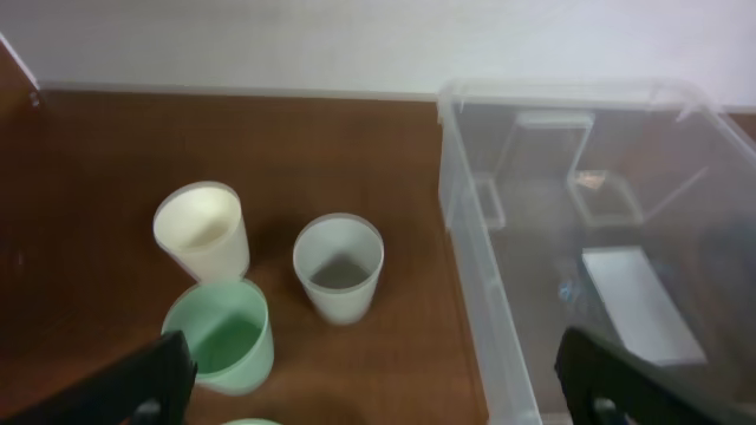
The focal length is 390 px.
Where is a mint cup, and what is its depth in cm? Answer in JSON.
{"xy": [219, 312], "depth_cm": 32.9}
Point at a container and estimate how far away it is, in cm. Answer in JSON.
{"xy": [597, 184], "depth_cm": 50.0}
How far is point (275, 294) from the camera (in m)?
0.391
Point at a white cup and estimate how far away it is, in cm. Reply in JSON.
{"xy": [197, 223], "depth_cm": 38.5}
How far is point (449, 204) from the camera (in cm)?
42.2
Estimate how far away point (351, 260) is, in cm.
38.8
